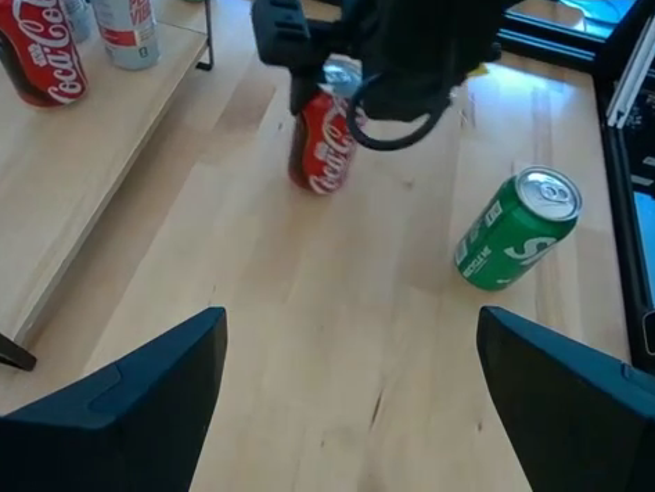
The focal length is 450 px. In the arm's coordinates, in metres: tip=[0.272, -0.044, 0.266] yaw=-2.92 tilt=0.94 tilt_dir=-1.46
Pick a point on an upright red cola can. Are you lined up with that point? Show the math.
Upright red cola can: at (321, 139)
Where the gripper would land, going straight down: (267, 471)
Offset right in the image ≈ 0.032 m
Offset up in the image ≈ 0.263 m
Image right, in the arm's axes = (cos(yaw), sin(yaw)) = (cos(-2.92), sin(-2.92)) = (-0.976, -0.220)
Image up, in the arm's axes = (-sin(yaw), cos(yaw)) = (0.220, -0.976)
Move = offset right × image right + offset up × image up = 0.032 × (-0.976, -0.220) + 0.263 × (0.220, -0.976) = (0.027, -0.264) m
Target = tip + move = (0.272, -0.044) + (0.027, -0.264) = (0.299, -0.308) m
Distance to move = √(0.027² + (-0.264)²) = 0.265 m
Lined up (within 0.02 m)? 0.265 ≥ 0.02, so no
